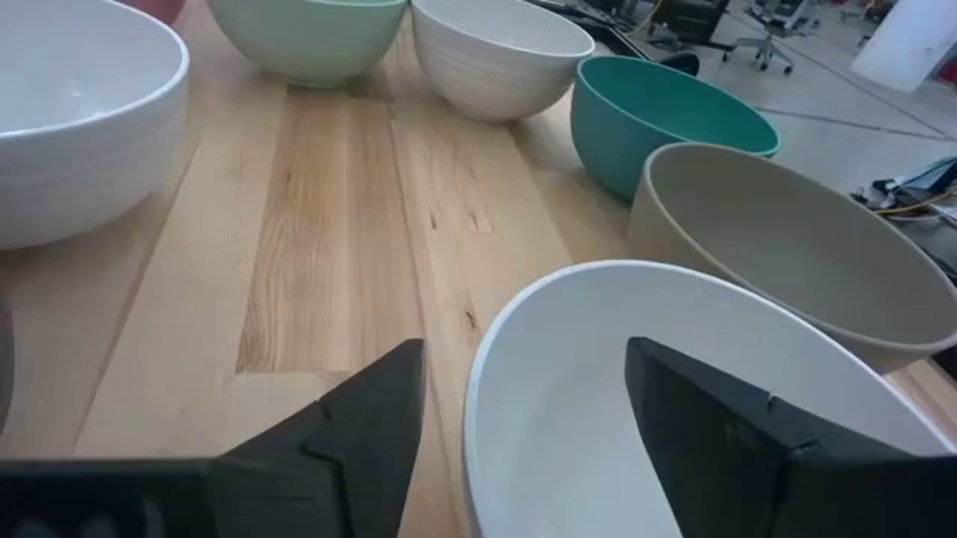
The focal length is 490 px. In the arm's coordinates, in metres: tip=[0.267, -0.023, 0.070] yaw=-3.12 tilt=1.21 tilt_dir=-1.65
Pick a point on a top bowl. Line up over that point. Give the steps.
Top bowl: pixel (559, 471)
Going straight down, the gripper lands at: (441, 513)
Offset right in the picture ≈ 0.040 m
Offset up in the picture ≈ 0.014 m
Picture right, in the arm's axes = (cos(yaw), sin(yaw)) = (cos(-3.12), sin(-3.12)) = (-1.000, -0.022)
Picture up, in the arm's axes = (-sin(yaw), cos(yaw)) = (0.022, -1.000)
Move = offset right × picture right + offset up × picture up = 0.040 × (-1.000, -0.022) + 0.014 × (0.022, -1.000) = (-0.040, -0.015) m
Target = tip + move = (0.267, -0.023) + (-0.040, -0.015) = (0.227, -0.038) m
Distance to move = √((-0.040)² + (-0.015)²) = 0.043 m
Lined up before the move (within 0.02 m)? 0.043 ≥ 0.02, so no
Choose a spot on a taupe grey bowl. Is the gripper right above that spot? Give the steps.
Taupe grey bowl: pixel (736, 218)
Going straight down, the gripper lands at: (441, 513)
Offset right in the picture ≈ 0.160 m
Offset up in the picture ≈ 0.167 m
Picture right, in the arm's axes = (cos(yaw), sin(yaw)) = (cos(-3.12), sin(-3.12)) = (-1.000, -0.022)
Picture up, in the arm's axes = (-sin(yaw), cos(yaw)) = (0.022, -1.000)
Move = offset right × picture right + offset up × picture up = 0.160 × (-1.000, -0.022) + 0.167 × (0.022, -1.000) = (-0.156, -0.171) m
Target = tip + move = (0.267, -0.023) + (-0.156, -0.171) = (0.111, -0.194) m
Distance to move = √((-0.156)² + (-0.171)²) = 0.231 m
Lined up (within 0.02 m)? 0.231 ≥ 0.02, so no
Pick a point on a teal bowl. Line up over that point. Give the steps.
Teal bowl: pixel (646, 106)
Going straight down, the gripper lands at: (441, 513)
Offset right in the picture ≈ 0.146 m
Offset up in the picture ≈ 0.323 m
Picture right, in the arm's axes = (cos(yaw), sin(yaw)) = (cos(-3.12), sin(-3.12)) = (-1.000, -0.022)
Picture up, in the arm's axes = (-sin(yaw), cos(yaw)) = (0.022, -1.000)
Move = offset right × picture right + offset up × picture up = 0.146 × (-1.000, -0.022) + 0.323 × (0.022, -1.000) = (-0.139, -0.326) m
Target = tip + move = (0.267, -0.023) + (-0.139, -0.326) = (0.128, -0.349) m
Distance to move = √((-0.139)² + (-0.326)²) = 0.354 m
Lined up before the move (within 0.02 m)? 0.354 ≥ 0.02, so no
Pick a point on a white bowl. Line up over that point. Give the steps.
White bowl: pixel (500, 50)
Going straight down, the gripper lands at: (441, 513)
Offset right in the picture ≈ 0.010 m
Offset up in the picture ≈ 0.279 m
Picture right, in the arm's axes = (cos(yaw), sin(yaw)) = (cos(-3.12), sin(-3.12)) = (-1.000, -0.022)
Picture up, in the arm's axes = (-sin(yaw), cos(yaw)) = (0.022, -1.000)
Move = offset right × picture right + offset up × picture up = 0.010 × (-1.000, -0.022) + 0.279 × (0.022, -1.000) = (-0.004, -0.279) m
Target = tip + move = (0.267, -0.023) + (-0.004, -0.279) = (0.263, -0.302) m
Distance to move = √((-0.004)² + (-0.279)²) = 0.279 m
Lined up before the move (within 0.02 m)? 0.279 ≥ 0.02, so no
